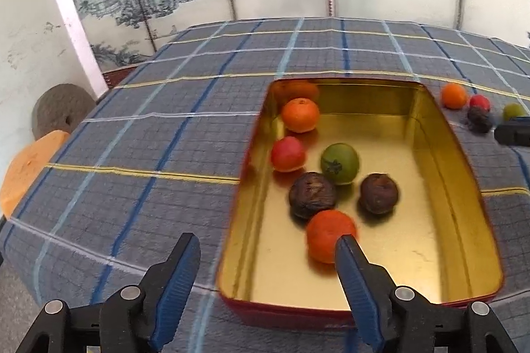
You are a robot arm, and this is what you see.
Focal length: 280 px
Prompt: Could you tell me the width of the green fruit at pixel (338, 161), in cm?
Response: 3.4 cm

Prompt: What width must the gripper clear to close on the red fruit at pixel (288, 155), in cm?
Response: 3.3 cm

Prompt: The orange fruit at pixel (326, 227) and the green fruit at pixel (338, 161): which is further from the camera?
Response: the green fruit

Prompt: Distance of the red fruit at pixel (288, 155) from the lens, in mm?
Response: 242 mm

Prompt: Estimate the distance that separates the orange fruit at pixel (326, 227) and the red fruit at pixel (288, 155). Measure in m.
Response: 0.084 m

